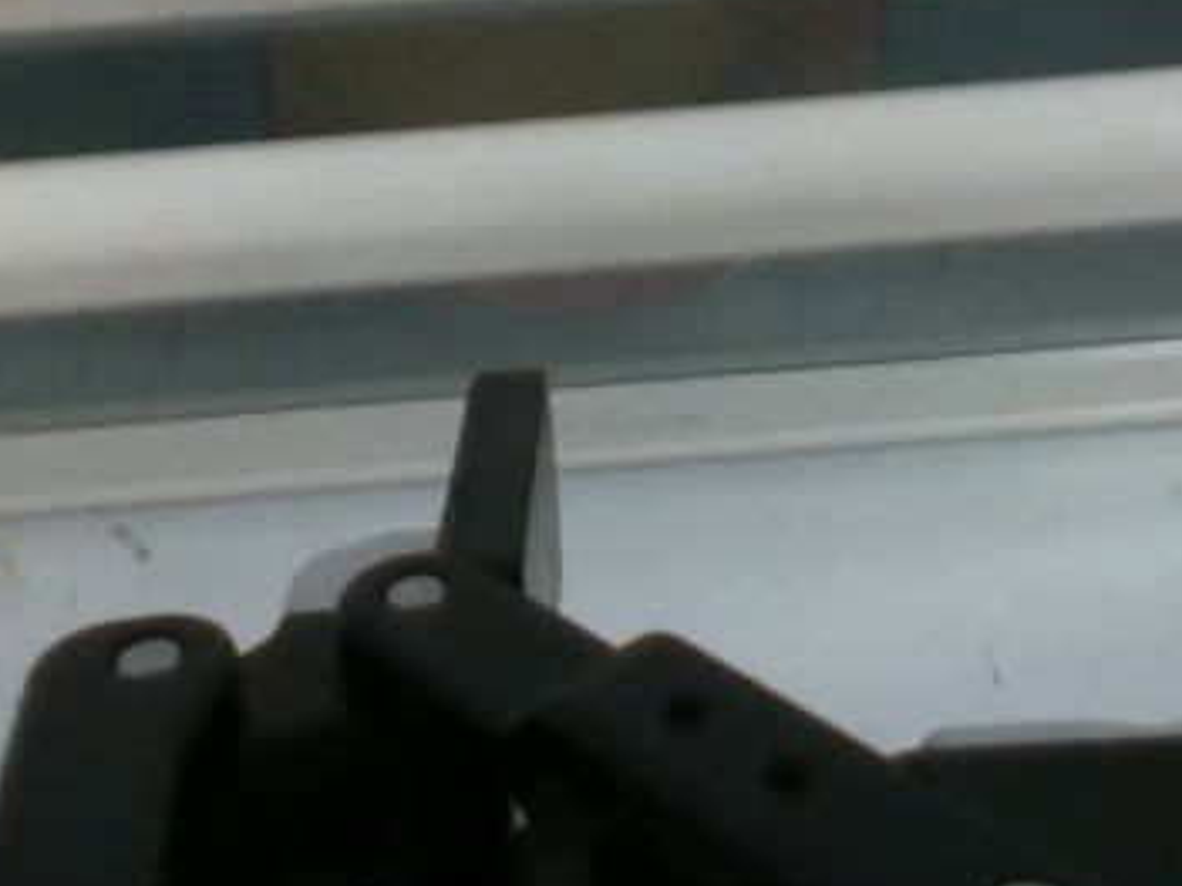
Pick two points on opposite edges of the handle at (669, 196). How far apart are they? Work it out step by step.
Physical size ≈ 2.1 cm
Edges: (663, 113), (675, 260)
Apparent size = sqrt((675 - 663)^2 + (260 - 113)^2) = 147 px
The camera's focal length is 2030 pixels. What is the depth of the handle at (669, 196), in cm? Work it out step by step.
Depth = focal length * physical size / apparent size = 2030 * 2.1 / 147 = 29.0 cm
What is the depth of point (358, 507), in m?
0.544
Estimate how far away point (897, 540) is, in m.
0.525
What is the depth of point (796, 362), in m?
0.479
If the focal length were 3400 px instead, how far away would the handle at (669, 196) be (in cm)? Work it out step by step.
Depth = focal length * physical size / apparent size = 3400 * 2.1 / 147 = 48.6 cm
